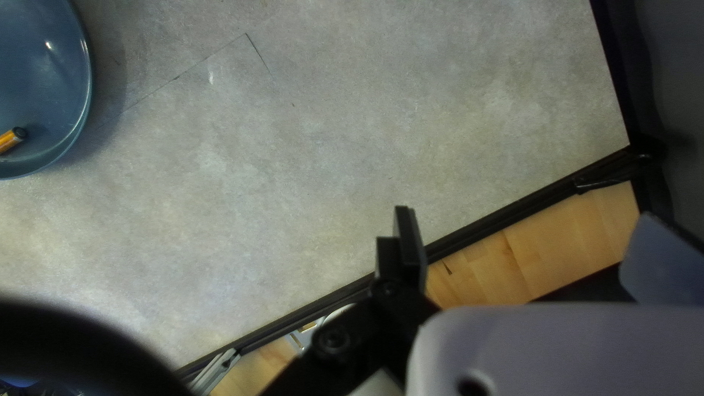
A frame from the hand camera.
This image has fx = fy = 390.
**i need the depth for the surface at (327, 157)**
42.1cm

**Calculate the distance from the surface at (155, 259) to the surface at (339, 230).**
22.1cm

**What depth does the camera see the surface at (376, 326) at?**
9.9cm

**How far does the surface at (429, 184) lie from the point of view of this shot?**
43.8cm

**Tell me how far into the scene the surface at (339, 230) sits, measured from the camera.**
45.5cm

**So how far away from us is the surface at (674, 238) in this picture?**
12.4cm

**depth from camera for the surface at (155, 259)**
46.1cm

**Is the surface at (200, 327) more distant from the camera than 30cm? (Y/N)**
Y

